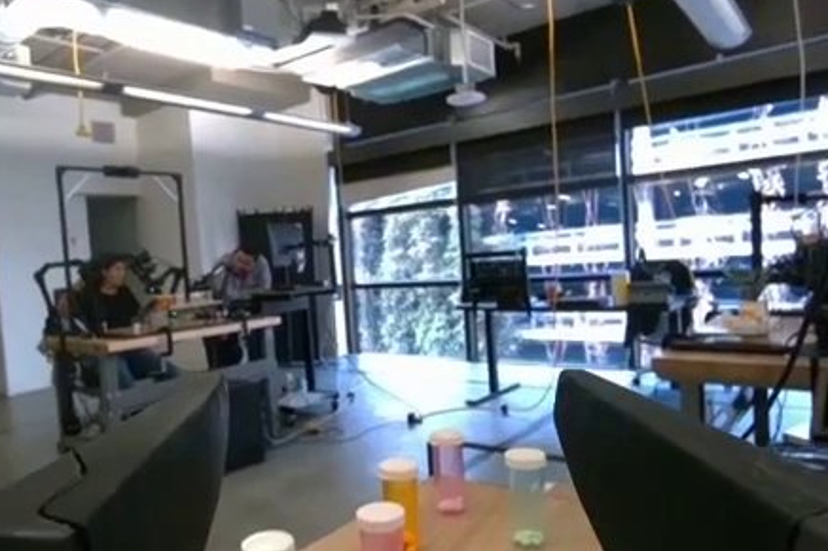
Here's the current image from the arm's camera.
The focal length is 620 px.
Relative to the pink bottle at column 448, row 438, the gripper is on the left.
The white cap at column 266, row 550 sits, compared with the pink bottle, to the left in the photo.
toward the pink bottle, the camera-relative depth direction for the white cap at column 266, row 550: farther
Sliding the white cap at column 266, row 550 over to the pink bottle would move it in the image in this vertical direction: up.
